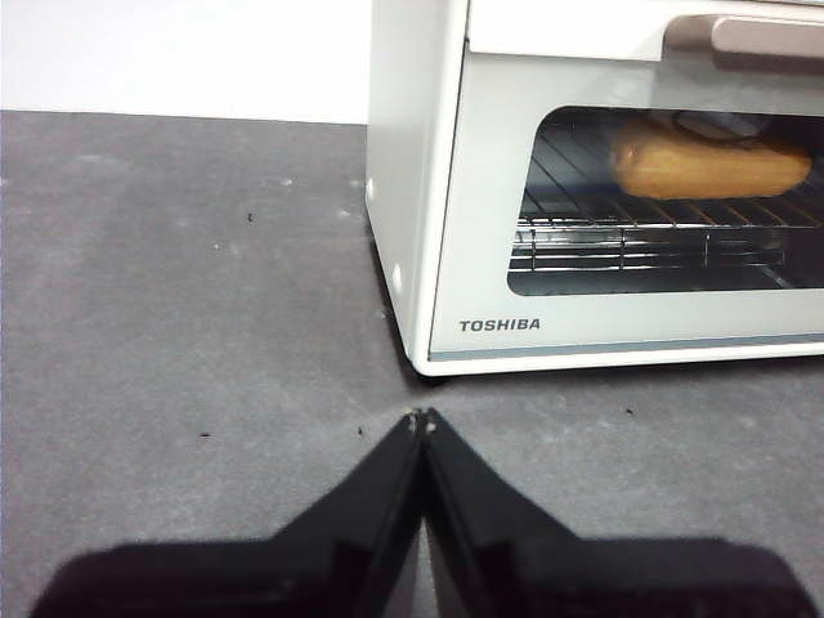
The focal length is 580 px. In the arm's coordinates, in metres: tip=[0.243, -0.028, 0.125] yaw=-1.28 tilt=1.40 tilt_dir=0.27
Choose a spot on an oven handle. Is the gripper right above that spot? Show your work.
Oven handle: at (751, 44)
Spot straight below the gripper: below the picture
Gap right in the picture ≈ 0.102 m
Gap up in the picture ≈ 0.121 m
Picture right, in the arm's axes = (cos(yaw), sin(yaw)) = (cos(-1.28), sin(-1.28)) = (0.287, -0.958)
Picture up, in the arm's axes = (-sin(yaw), cos(yaw)) = (0.958, 0.287)
Move = gap right * picture right + gap up * picture up = 0.102 * (0.287, -0.958) + 0.121 * (0.958, 0.287) = (0.145, -0.063) m
Goal = tip + move = (0.243, -0.028) + (0.145, -0.063) = (0.388, -0.091) m
Length of the move = sqrt(0.145^2 + (-0.063)^2) = 0.158 m
Lined up (within 0.02 m)? 0.158 >= 0.02, so no
